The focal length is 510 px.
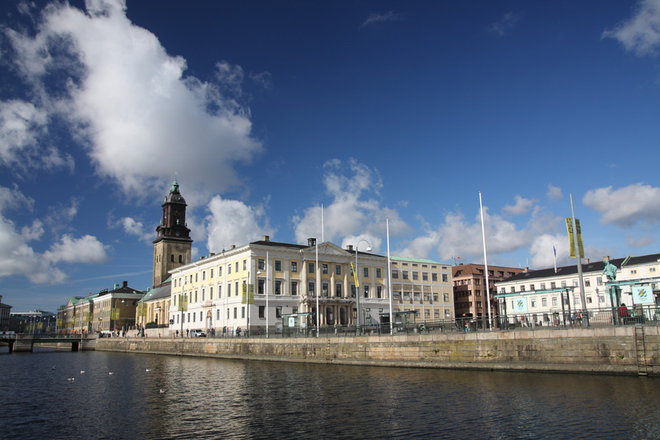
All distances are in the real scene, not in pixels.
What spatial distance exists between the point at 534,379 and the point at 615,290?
12687mm

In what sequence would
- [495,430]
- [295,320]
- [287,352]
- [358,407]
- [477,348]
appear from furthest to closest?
[295,320] → [287,352] → [477,348] → [358,407] → [495,430]

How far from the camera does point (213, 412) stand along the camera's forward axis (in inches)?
971

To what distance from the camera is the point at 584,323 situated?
34688mm

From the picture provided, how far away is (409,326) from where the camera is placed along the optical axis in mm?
51125

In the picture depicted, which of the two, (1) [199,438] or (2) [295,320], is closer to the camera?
(1) [199,438]

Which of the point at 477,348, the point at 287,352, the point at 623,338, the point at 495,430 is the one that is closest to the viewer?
the point at 495,430

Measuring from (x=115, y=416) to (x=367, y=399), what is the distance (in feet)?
40.3

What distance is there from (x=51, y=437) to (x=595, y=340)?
30.1m

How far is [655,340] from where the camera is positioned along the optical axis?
29.9 metres

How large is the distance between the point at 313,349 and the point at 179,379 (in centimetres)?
1560

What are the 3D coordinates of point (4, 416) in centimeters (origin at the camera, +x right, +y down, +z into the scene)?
(-1595, 966, 2525)

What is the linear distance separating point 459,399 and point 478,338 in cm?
1413

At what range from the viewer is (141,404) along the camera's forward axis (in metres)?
28.0

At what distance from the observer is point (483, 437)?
60.2 ft

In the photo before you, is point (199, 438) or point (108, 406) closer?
point (199, 438)

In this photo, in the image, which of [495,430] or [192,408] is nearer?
[495,430]

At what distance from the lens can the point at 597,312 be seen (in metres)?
35.1

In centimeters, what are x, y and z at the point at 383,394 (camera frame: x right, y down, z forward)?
(290, 951, 2812)

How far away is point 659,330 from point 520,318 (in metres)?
12.8

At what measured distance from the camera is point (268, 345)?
2274 inches

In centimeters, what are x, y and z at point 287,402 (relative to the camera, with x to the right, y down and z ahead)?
(-218, 948, 2667)

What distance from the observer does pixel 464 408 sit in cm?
2312
